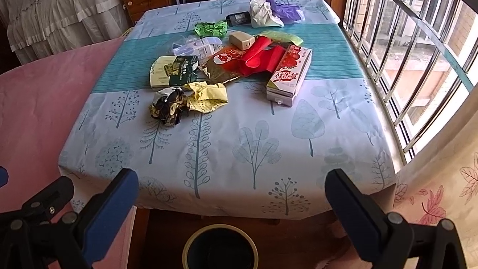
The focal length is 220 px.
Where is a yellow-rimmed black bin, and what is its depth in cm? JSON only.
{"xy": [220, 257], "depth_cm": 73.6}
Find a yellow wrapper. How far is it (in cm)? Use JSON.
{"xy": [207, 96], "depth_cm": 39.2}
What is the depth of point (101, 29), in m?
1.416
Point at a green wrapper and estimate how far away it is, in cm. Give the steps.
Location: (209, 28)
Opposite edges: (193, 32), (227, 28)
Apparent size = √((227 - 193)² + (32 - 28)²) = 34 px
Physical size ≈ 8.7 cm
Distance = focal length · physical size / apparent size = 220 · 8.7 / 34 = 56.3 cm
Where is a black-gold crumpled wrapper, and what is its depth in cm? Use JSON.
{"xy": [168, 105], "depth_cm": 36.7}
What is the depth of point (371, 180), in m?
0.282
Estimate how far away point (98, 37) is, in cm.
144.9
